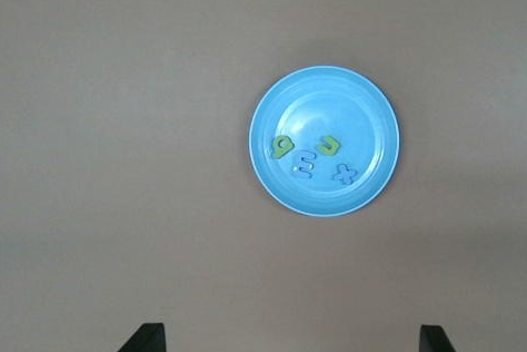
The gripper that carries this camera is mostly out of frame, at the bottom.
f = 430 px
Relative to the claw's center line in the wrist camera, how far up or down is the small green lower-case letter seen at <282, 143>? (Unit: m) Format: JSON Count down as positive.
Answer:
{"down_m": -0.083}
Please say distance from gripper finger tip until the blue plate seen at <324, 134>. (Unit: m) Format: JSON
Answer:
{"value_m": 0.446}
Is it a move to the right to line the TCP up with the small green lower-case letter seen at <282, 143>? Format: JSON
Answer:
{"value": false}
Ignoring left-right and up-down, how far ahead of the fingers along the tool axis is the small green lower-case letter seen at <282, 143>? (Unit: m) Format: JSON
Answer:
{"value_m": 0.434}
